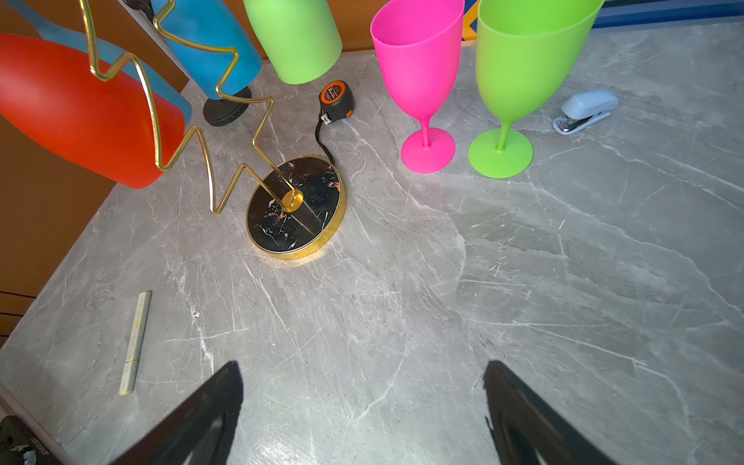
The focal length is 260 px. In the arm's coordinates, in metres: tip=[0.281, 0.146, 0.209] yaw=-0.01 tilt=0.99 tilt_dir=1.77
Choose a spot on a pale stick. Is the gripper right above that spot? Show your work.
Pale stick: pixel (134, 342)
Going straight down, the gripper lands at: (422, 377)
Error right in the picture ≈ -0.401 m
Error up in the picture ≈ 0.035 m
Picture right, in the arm's axes = (cos(yaw), sin(yaw)) = (cos(-0.01), sin(-0.01)) = (1.000, -0.010)
Picture up, in the arm's axes = (-sin(yaw), cos(yaw)) = (0.010, 1.000)
Move = error right × picture right + error up × picture up = -0.401 × (1.000, -0.010) + 0.035 × (0.010, 1.000) = (-0.401, 0.039) m
Target = tip + move = (0.281, 0.146) + (-0.401, 0.039) = (-0.120, 0.185) m
Distance to move = √((-0.401)² + 0.039²) = 0.403 m
Lined up (within 0.02 m)? 0.403 ≥ 0.02, so no
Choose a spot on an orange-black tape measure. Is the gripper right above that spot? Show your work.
Orange-black tape measure: pixel (336, 98)
Going straight down, the gripper lands at: (422, 377)
Error right in the picture ≈ -0.099 m
Error up in the picture ≈ 0.371 m
Picture right, in the arm's axes = (cos(yaw), sin(yaw)) = (cos(-0.01), sin(-0.01)) = (1.000, -0.010)
Picture up, in the arm's axes = (-sin(yaw), cos(yaw)) = (0.010, 1.000)
Move = error right × picture right + error up × picture up = -0.099 × (1.000, -0.010) + 0.371 × (0.010, 1.000) = (-0.095, 0.372) m
Target = tip + move = (0.281, 0.146) + (-0.095, 0.372) = (0.186, 0.518) m
Distance to move = √((-0.095)² + 0.372²) = 0.384 m
Lined up (within 0.02 m)? 0.384 ≥ 0.02, so no
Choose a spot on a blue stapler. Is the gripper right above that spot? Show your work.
Blue stapler: pixel (586, 111)
Going straight down, the gripper lands at: (422, 377)
Error right in the picture ≈ 0.210 m
Error up in the picture ≈ 0.250 m
Picture right, in the arm's axes = (cos(yaw), sin(yaw)) = (cos(-0.01), sin(-0.01)) = (1.000, -0.010)
Picture up, in the arm's axes = (-sin(yaw), cos(yaw)) = (0.010, 1.000)
Move = error right × picture right + error up × picture up = 0.210 × (1.000, -0.010) + 0.250 × (0.010, 1.000) = (0.212, 0.248) m
Target = tip + move = (0.281, 0.146) + (0.212, 0.248) = (0.493, 0.394) m
Distance to move = √(0.212² + 0.248²) = 0.326 m
Lined up (within 0.02 m)? 0.326 ≥ 0.02, so no
